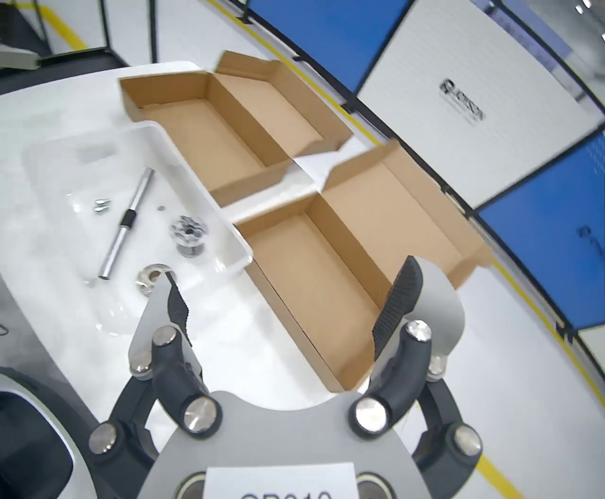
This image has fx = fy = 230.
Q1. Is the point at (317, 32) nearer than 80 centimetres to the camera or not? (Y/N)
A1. N.

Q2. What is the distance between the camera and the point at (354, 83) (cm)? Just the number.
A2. 194.9

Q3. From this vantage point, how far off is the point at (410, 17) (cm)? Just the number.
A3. 144.8

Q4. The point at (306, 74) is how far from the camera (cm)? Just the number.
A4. 211.5

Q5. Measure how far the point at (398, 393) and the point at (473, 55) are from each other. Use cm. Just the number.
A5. 211.6

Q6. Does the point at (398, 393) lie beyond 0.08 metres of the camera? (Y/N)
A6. N.

